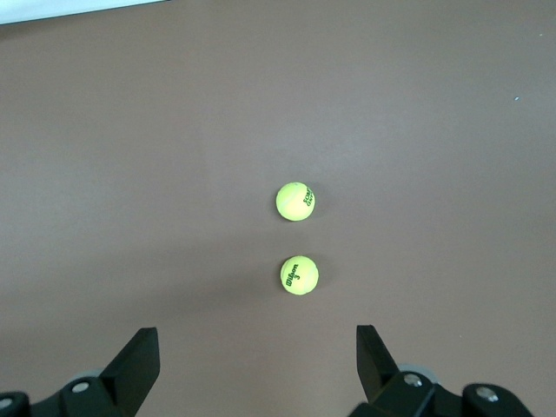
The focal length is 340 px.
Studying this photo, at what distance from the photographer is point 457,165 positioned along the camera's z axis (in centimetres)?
62.2

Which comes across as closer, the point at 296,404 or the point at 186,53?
the point at 186,53

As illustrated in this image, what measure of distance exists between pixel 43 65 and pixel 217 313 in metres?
0.559

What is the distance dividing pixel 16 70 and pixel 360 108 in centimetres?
63.3

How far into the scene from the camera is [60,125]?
24.22 inches

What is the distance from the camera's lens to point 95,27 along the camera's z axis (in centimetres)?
60.5

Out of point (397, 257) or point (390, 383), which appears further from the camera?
point (397, 257)

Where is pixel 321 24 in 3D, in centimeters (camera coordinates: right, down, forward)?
(7.6, -33.6, 60.6)

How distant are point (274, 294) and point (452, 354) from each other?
365 mm

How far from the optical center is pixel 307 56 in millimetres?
609

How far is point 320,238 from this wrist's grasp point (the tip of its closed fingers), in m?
0.475

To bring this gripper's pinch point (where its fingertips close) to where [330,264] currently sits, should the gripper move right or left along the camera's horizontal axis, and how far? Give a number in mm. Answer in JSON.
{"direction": "right", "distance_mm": 106}

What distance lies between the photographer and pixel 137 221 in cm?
62.6

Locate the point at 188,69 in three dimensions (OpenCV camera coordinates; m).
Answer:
(-0.168, -0.255, 0.610)

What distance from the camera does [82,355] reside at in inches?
25.26

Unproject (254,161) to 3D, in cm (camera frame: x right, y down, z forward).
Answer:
(-4.8, -9.0, 62.1)

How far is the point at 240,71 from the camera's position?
61.0cm

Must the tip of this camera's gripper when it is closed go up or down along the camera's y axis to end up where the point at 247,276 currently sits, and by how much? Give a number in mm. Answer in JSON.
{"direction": "down", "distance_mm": 66}

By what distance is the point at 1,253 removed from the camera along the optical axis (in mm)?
628

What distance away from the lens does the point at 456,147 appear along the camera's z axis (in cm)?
62.0

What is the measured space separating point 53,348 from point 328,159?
63.8 centimetres

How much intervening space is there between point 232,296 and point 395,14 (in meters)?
0.601

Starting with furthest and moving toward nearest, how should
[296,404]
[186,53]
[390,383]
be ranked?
[296,404] → [186,53] → [390,383]

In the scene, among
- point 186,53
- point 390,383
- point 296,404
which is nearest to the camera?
point 390,383

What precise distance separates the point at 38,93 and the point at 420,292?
2.631ft

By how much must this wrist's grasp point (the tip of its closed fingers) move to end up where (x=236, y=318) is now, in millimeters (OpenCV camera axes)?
(-72, 147, 475)
